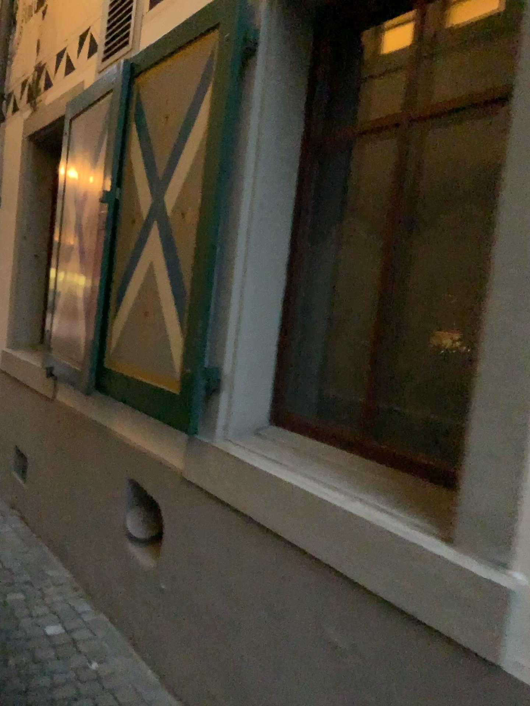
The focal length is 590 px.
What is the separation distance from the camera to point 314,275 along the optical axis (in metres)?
2.17

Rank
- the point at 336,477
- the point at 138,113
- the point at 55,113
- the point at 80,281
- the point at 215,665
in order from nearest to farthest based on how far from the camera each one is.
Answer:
the point at 336,477
the point at 215,665
the point at 138,113
the point at 80,281
the point at 55,113

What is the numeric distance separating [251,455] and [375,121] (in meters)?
1.14

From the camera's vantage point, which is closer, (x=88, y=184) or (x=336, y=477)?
(x=336, y=477)

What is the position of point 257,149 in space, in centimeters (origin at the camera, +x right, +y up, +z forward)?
(-2, 66, 196)

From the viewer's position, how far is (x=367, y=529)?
4.49ft

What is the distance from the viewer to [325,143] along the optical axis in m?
2.04

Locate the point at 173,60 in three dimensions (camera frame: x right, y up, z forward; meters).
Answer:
(-0.35, 1.12, 2.30)

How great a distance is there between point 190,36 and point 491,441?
6.08 ft

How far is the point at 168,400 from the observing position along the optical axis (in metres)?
2.15

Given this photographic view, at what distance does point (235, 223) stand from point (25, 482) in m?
2.67

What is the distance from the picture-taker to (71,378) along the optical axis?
119 inches

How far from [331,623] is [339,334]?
853mm

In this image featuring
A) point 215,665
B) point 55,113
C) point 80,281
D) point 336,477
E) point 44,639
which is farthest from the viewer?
point 55,113

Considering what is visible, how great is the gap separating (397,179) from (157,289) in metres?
0.99

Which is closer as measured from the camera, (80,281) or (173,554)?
(173,554)

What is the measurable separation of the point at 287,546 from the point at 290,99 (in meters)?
1.45

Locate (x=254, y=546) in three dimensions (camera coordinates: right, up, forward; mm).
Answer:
(-30, -595, 1738)

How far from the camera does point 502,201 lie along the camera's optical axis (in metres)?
1.17

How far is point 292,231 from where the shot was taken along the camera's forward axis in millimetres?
2135

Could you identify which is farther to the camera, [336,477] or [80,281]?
[80,281]

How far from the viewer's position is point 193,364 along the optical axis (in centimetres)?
197

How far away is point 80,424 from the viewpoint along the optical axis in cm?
302
